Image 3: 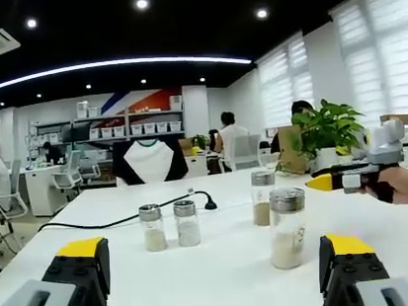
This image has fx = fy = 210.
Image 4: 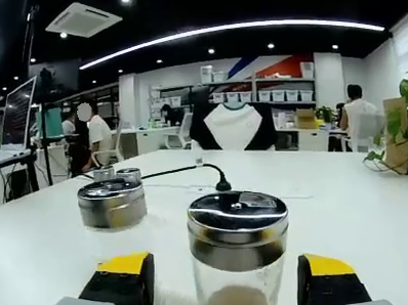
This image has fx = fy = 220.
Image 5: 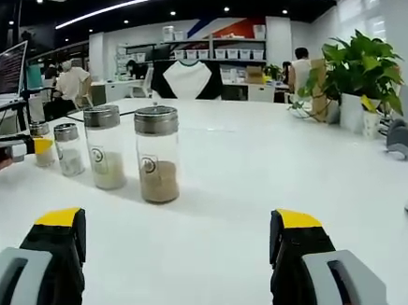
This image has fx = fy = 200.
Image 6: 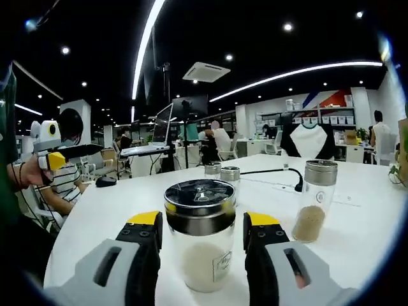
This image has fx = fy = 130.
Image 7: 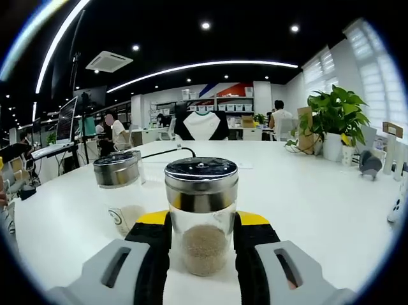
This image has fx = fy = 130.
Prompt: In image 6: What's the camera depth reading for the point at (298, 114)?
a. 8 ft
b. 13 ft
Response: b. 13 ft

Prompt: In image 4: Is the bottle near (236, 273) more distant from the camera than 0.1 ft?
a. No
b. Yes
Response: b. Yes

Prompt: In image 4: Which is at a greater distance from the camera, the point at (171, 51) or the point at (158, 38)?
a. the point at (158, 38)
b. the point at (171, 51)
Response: b. the point at (171, 51)

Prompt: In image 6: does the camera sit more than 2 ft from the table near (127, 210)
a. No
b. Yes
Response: a. No

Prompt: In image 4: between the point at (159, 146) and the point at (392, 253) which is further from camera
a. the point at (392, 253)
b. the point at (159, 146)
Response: b. the point at (159, 146)

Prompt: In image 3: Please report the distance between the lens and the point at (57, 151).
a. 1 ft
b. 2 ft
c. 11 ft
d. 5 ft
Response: c. 11 ft

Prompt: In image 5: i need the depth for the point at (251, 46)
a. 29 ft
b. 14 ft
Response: b. 14 ft

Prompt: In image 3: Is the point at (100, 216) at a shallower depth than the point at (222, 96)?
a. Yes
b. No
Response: a. Yes

